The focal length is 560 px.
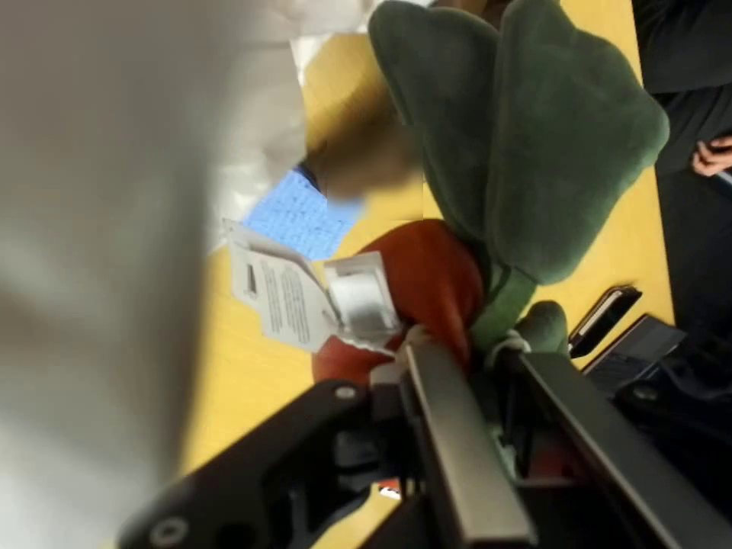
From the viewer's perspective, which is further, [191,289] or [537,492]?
[191,289]

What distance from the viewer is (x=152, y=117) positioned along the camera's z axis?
330 mm

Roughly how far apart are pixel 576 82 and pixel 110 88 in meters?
0.258

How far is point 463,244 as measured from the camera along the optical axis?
0.154 metres

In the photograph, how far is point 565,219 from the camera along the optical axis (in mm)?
143

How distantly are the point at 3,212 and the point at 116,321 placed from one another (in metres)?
0.119

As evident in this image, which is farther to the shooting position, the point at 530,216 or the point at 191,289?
the point at 191,289

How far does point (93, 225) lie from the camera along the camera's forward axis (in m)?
0.355

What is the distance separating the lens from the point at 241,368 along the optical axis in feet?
1.739

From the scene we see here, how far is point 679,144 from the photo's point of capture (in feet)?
3.387

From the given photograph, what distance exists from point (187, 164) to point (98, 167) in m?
0.053

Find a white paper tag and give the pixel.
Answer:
[280, 293]

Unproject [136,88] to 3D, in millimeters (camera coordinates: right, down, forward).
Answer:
(-129, -105, 314)

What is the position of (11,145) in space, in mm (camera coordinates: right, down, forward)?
(-191, -70, 298)

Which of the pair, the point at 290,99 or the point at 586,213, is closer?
the point at 586,213

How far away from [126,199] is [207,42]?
0.371 ft

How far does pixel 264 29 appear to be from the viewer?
0.327 meters

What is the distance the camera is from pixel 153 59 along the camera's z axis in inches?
12.11
